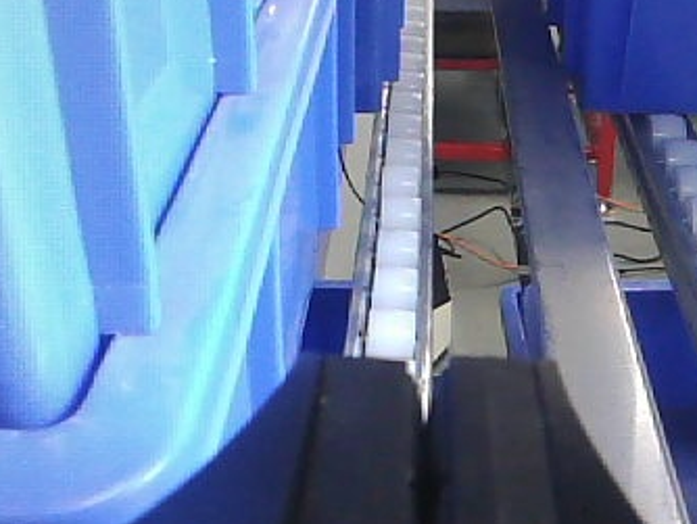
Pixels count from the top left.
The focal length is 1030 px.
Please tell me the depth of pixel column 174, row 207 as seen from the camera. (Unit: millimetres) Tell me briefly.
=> In this image, the depth of pixel column 174, row 207 is roughly 229 millimetres.
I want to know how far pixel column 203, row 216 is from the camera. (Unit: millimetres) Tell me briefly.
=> From the viewpoint of this photo, pixel column 203, row 216 is 228 millimetres away.
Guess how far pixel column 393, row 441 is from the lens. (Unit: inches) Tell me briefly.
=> Along the camera's viewing axis, pixel column 393, row 441 is 3.8 inches out.
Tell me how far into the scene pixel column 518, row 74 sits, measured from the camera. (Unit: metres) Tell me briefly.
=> Along the camera's viewing axis, pixel column 518, row 74 is 0.704 metres out.
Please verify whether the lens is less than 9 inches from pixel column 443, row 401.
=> Yes.
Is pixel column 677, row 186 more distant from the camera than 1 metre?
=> No.
